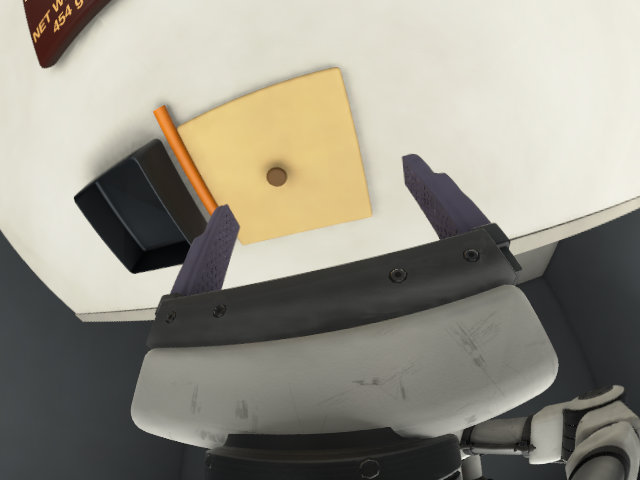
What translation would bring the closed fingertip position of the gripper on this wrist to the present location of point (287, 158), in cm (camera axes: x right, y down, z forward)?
(-2.8, -4.9, 7.9)

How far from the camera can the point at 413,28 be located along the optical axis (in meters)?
0.15

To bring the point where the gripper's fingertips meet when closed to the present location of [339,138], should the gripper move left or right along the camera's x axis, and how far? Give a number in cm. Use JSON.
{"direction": "right", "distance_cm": 2.1}

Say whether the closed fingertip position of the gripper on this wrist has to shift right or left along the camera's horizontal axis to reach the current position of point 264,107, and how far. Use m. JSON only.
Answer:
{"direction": "left", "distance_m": 0.046}

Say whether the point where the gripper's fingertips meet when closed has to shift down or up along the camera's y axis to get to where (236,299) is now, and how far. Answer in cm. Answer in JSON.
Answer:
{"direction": "down", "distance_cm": 4.7}

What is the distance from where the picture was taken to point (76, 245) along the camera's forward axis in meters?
0.31

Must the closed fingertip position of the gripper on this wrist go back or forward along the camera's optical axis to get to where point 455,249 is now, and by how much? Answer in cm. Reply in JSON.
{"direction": "back", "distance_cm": 9.0}

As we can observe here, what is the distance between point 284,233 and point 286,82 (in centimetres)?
16.8

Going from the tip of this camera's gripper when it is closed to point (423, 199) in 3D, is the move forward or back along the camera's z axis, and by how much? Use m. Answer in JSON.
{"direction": "back", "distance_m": 0.034}

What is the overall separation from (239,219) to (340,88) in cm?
17.8

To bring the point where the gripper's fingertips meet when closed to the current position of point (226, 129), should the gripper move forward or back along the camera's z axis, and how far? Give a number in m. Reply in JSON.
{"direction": "forward", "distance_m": 0.056}

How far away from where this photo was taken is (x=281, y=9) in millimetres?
141

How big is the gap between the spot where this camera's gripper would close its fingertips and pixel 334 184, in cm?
10.4

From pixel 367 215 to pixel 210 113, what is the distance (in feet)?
0.64

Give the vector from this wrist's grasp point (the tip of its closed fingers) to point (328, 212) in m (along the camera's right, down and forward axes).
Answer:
(0.012, -0.001, 0.122)

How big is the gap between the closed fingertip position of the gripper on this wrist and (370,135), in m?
0.11

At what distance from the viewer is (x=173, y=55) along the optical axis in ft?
0.52

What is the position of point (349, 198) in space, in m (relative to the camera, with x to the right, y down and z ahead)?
(0.031, -0.044, 0.260)

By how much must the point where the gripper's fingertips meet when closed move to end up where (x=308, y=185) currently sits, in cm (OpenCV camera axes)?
(-0.9, -2.6, 9.9)

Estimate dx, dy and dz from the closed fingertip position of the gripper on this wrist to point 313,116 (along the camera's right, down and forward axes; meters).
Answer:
(-0.003, -0.079, 0.052)
